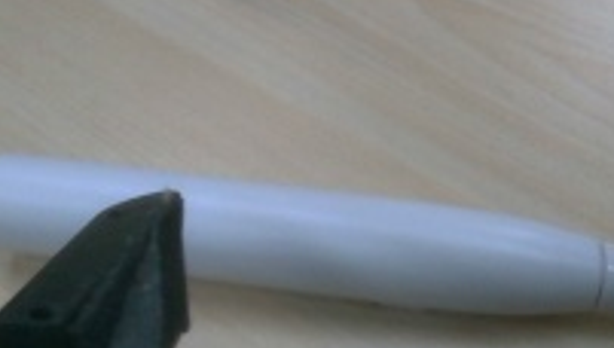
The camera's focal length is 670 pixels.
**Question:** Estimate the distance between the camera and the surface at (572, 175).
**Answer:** 0.18 metres

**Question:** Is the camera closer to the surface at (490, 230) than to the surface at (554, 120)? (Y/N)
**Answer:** Y

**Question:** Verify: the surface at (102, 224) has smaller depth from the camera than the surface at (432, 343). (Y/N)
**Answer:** Y

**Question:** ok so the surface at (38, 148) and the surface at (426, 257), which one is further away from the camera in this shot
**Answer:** the surface at (38, 148)

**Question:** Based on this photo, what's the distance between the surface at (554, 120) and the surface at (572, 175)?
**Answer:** 0.02 metres

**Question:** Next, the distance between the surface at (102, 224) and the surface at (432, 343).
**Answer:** 0.10 metres

